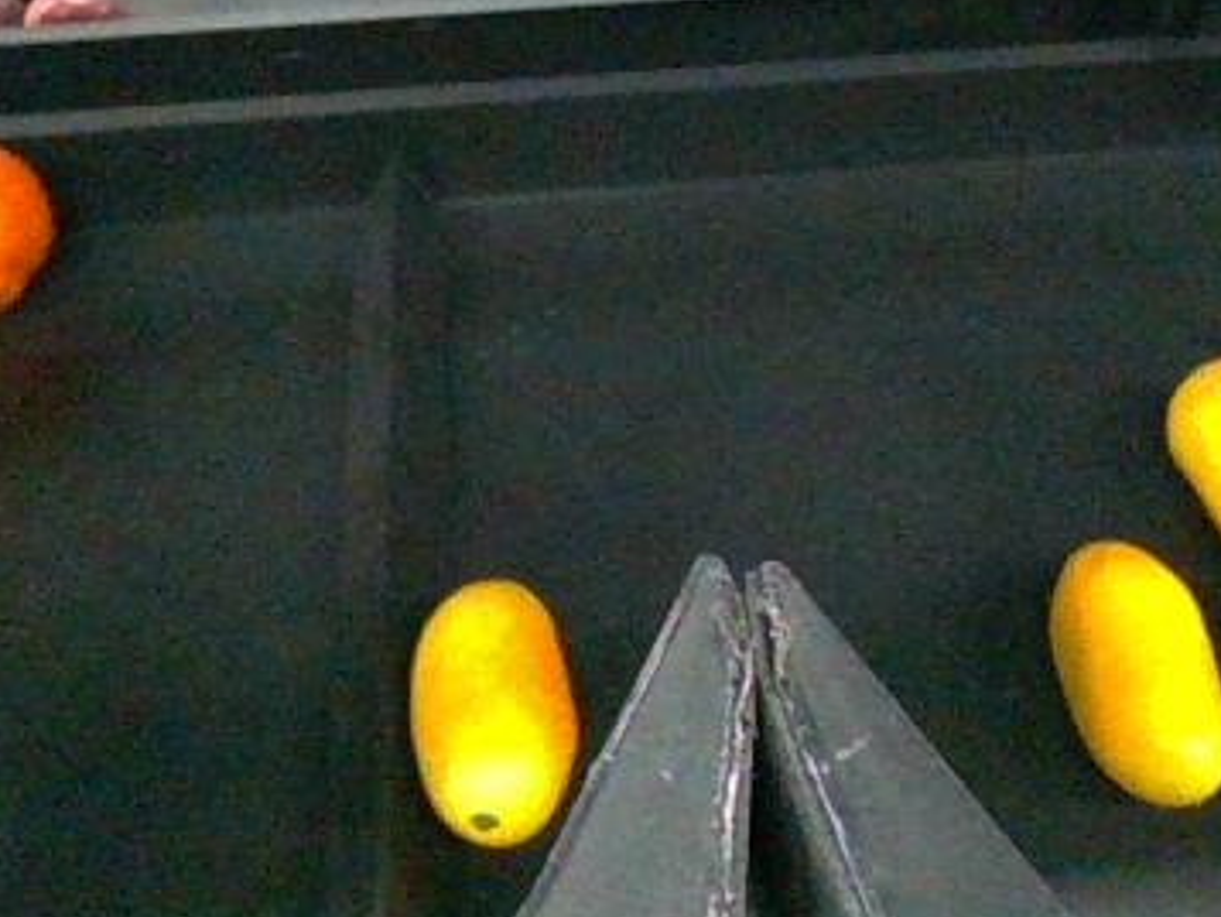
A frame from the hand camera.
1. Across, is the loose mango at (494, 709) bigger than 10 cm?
nope
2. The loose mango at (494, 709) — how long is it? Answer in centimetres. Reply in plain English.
10.5 cm.
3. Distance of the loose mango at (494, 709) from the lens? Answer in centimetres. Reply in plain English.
I'd estimate 51.1 cm.
